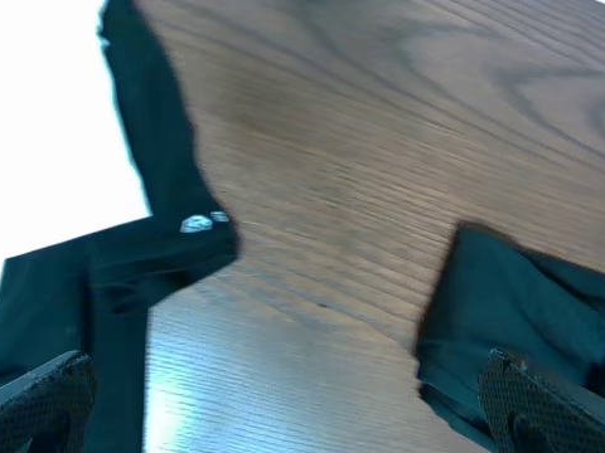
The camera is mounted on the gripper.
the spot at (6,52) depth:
272 mm.
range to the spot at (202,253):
300 mm.
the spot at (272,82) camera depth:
332 mm.
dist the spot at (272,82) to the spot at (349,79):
65 mm.
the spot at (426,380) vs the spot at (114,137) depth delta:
56 mm.
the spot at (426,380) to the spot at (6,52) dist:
399 mm.
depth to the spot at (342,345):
334 mm.
